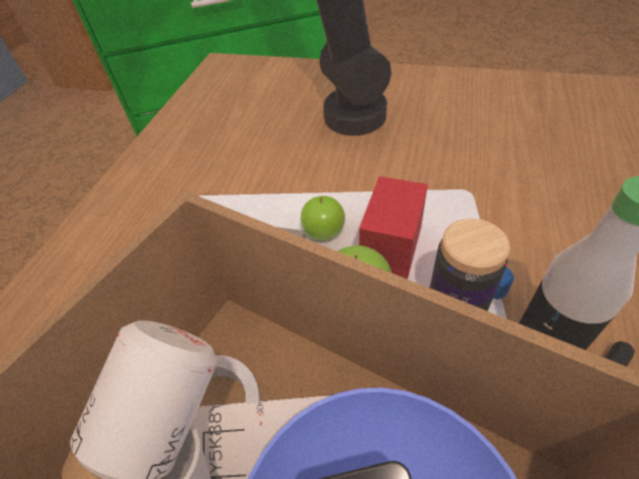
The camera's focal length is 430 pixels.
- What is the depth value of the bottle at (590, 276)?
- 32.2 cm
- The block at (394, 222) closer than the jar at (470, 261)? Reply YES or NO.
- NO
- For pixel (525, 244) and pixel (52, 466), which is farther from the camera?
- pixel (525, 244)
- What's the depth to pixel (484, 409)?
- 37.9 cm
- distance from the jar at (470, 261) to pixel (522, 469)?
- 18.9 cm
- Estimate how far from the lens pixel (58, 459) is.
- 36.9 cm
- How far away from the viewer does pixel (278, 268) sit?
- 39.6 cm
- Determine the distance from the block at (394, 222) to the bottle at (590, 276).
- 20.7 cm
